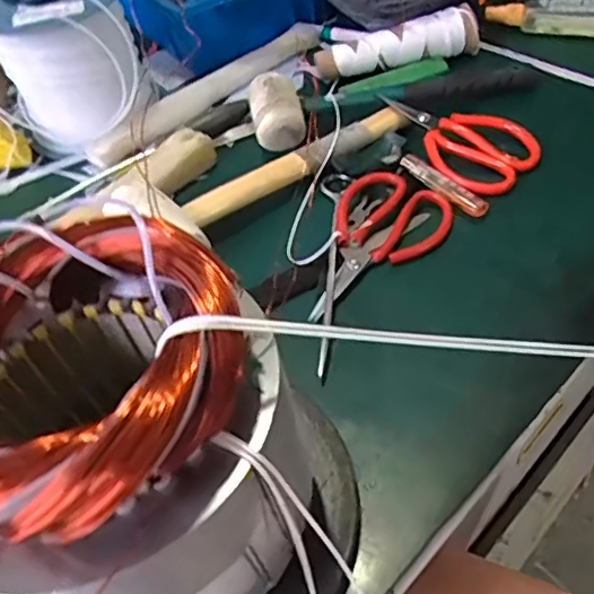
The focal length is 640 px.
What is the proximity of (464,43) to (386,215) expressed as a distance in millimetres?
266

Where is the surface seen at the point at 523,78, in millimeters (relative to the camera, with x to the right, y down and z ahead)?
(225, -218, 617)

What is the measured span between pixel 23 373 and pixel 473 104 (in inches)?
18.57

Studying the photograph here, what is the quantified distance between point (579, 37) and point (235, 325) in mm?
608

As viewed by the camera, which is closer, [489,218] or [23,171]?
[489,218]

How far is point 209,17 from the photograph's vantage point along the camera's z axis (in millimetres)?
687

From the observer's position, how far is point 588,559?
99.5cm

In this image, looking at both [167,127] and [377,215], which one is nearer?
[377,215]

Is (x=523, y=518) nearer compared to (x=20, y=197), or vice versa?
(x=20, y=197)

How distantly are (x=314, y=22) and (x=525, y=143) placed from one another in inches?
12.76

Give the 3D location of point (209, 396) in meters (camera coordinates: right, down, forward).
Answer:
(-0.033, 0.038, 0.250)

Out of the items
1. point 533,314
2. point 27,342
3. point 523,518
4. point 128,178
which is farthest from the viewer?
point 523,518

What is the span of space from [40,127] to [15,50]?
0.246ft

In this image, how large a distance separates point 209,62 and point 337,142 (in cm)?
23.0

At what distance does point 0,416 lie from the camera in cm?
29.7

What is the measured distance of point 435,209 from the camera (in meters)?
0.540

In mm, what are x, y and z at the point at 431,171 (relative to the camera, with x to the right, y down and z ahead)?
(117, -109, 545)

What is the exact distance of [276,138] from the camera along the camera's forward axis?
60.3 centimetres

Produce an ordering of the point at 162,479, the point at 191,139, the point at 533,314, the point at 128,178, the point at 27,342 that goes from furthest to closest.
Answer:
the point at 191,139, the point at 128,178, the point at 533,314, the point at 27,342, the point at 162,479

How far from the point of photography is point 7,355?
0.983 feet

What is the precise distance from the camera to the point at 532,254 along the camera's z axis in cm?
50.1

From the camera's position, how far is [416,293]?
0.499 metres

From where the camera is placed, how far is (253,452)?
9.94 inches
